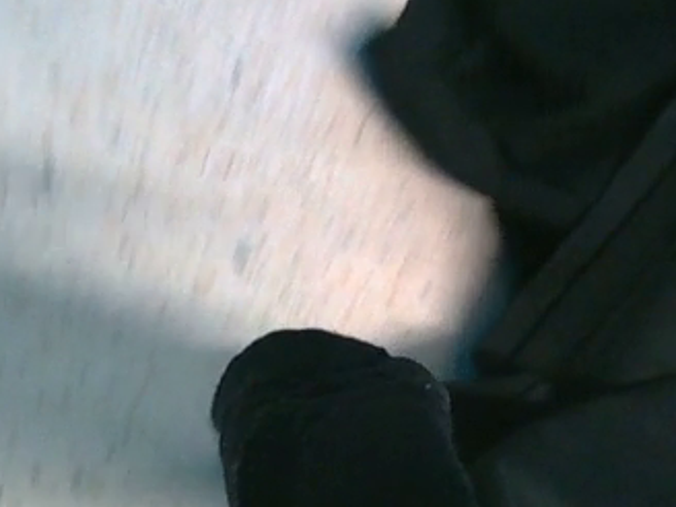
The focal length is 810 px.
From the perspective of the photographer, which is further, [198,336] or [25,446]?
[198,336]

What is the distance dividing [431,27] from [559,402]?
0.613 ft

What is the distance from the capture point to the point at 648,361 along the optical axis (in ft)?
0.925

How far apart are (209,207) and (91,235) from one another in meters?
0.042

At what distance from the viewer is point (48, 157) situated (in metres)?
0.259

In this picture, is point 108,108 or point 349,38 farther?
point 349,38

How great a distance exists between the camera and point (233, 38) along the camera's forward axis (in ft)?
1.037

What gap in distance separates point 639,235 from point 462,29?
14.0 centimetres

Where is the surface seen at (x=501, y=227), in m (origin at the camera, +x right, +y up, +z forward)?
(0.076, 0.012, 0.365)

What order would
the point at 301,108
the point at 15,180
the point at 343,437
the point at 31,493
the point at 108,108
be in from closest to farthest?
the point at 343,437 → the point at 31,493 → the point at 15,180 → the point at 108,108 → the point at 301,108

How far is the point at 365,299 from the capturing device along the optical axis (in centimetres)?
30.7

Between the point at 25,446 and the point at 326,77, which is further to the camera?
the point at 326,77

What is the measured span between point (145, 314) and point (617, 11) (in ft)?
0.746

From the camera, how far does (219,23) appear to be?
315mm

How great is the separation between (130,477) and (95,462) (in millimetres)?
11

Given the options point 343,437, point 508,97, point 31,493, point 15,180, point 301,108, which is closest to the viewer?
point 343,437

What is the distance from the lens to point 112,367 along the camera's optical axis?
24.6cm

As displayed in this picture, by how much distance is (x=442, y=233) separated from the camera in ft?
1.122

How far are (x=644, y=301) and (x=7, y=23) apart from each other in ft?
0.763

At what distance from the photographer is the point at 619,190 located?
30.7cm

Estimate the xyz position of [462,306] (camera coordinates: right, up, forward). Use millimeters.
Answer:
(53, -22, 333)

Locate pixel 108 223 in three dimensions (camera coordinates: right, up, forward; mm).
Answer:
(-70, 9, 262)

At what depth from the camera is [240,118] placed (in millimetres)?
304
